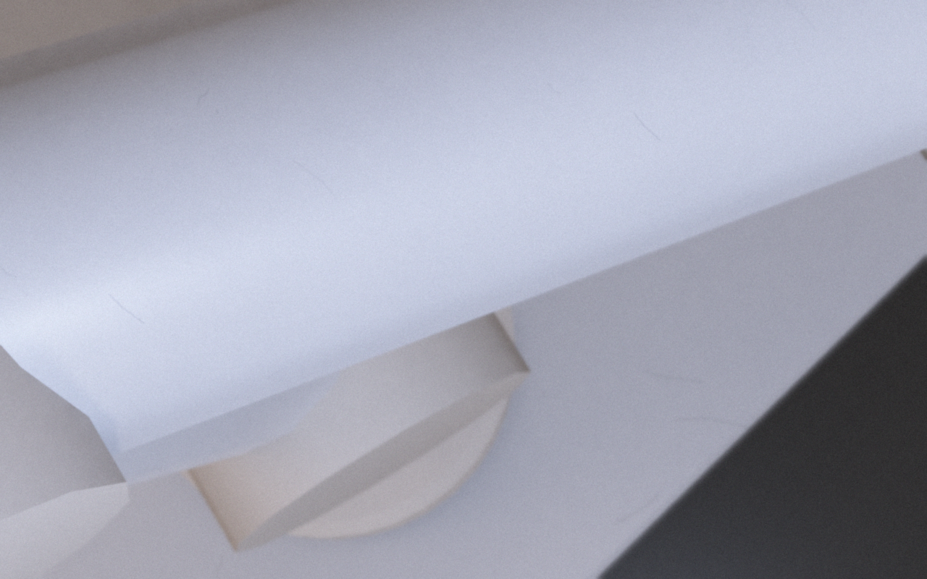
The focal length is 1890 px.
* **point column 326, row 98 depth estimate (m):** 0.272
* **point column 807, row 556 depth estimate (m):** 1.259
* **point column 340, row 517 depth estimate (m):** 0.514
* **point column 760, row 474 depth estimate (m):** 1.269
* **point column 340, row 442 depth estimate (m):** 0.404
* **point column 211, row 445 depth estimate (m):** 0.367
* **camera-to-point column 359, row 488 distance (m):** 0.467
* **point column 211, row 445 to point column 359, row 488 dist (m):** 0.105
